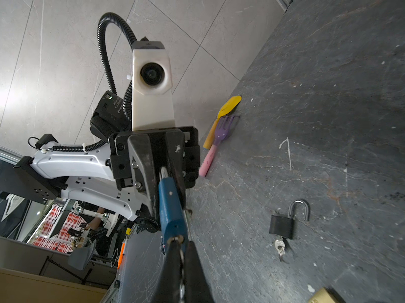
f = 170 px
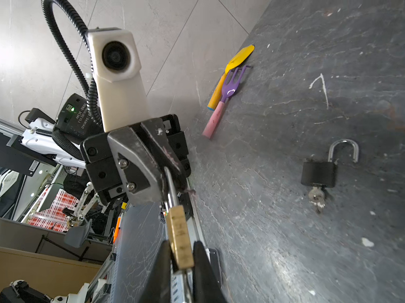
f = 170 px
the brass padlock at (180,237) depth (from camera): 8 cm.
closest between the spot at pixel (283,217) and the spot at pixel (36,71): The spot at pixel (283,217).
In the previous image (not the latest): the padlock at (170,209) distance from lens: 10 cm.
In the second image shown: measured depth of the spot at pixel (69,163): 38 cm.
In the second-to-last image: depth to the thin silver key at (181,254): 8 cm.
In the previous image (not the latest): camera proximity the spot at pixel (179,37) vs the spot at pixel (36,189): The spot at pixel (36,189).
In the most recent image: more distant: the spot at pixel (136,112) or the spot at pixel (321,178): The spot at pixel (321,178).
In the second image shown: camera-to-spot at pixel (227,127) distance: 44 cm.
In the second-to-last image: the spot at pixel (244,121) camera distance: 51 cm.
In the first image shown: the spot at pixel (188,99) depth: 71 cm.
